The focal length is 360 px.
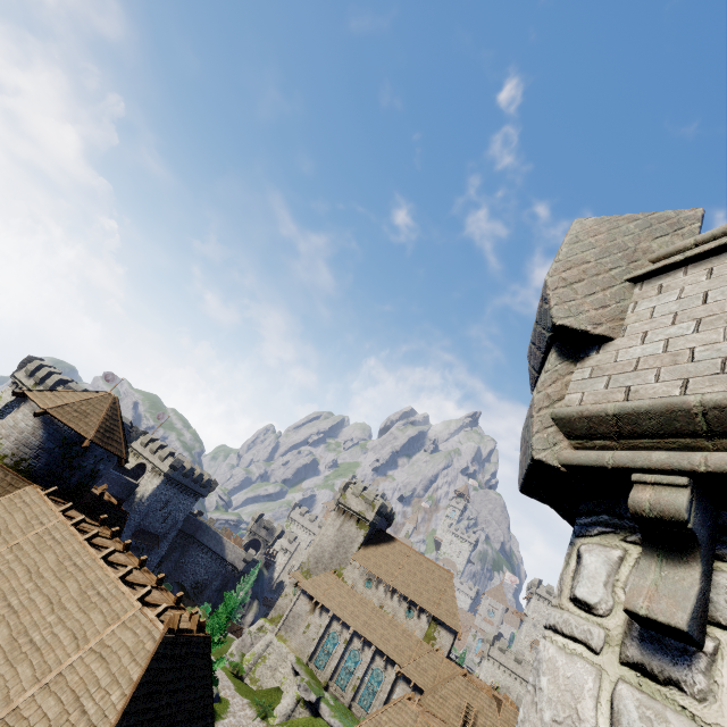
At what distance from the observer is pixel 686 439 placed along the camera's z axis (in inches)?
93.7

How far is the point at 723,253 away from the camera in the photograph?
3.07m

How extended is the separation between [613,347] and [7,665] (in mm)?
17494

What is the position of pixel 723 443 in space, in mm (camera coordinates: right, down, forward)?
(2194, 489, 2219)

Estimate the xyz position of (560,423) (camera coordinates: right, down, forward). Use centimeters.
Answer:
(171, 52, 316)

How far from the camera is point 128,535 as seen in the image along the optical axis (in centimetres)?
5150

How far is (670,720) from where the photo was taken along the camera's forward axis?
74.4 inches

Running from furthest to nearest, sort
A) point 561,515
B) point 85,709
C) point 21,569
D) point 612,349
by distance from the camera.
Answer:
point 21,569
point 85,709
point 561,515
point 612,349

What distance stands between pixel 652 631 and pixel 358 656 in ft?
162

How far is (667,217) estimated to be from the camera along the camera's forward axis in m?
4.13

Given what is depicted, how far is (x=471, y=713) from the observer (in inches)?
1102

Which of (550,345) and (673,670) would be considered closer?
(673,670)

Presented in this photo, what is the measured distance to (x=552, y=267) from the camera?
159 inches

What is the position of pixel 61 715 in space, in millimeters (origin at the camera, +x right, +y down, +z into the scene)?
(-8297, 9672, 10000)

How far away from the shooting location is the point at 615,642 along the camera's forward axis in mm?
2277

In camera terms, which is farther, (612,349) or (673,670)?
(612,349)

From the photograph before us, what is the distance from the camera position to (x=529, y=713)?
95.4 inches

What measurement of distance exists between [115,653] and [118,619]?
1084 millimetres

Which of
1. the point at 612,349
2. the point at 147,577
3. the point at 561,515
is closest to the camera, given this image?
the point at 612,349

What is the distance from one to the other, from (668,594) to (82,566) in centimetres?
1808

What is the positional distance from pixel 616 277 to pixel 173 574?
7736 cm

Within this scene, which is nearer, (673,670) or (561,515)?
(673,670)

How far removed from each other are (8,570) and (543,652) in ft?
61.0
